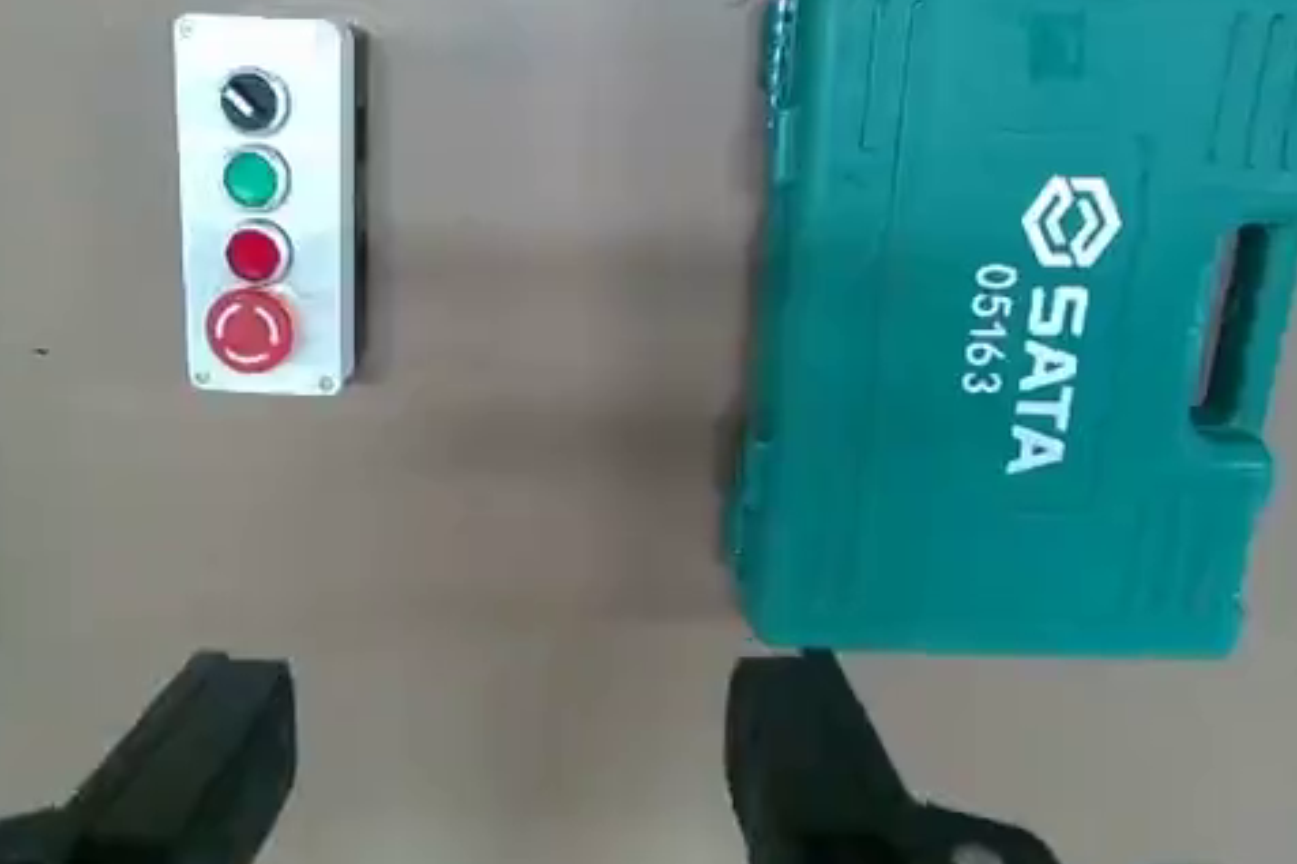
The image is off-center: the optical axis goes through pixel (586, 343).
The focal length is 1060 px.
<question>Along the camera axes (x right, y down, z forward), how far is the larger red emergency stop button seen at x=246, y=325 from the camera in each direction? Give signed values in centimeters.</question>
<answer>(-15.1, -0.8, 46.8)</answer>
